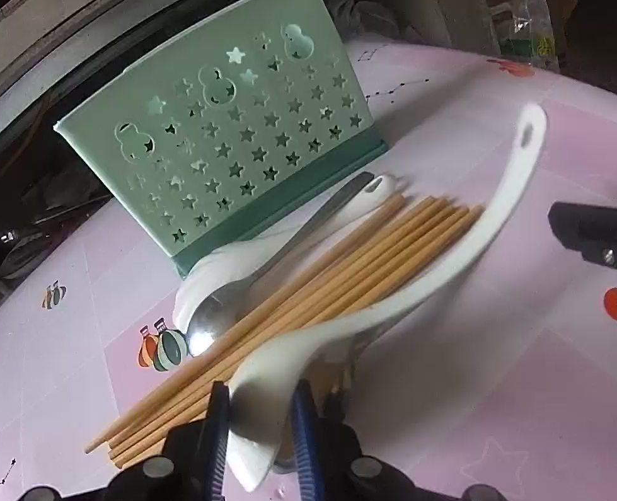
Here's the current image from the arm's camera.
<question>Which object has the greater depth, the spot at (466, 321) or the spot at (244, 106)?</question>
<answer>The spot at (244, 106)</answer>
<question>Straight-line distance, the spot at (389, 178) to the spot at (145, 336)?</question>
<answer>About 193 mm</answer>
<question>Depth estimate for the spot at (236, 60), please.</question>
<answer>About 211 mm</answer>
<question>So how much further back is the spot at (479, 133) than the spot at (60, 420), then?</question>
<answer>About 50 mm</answer>
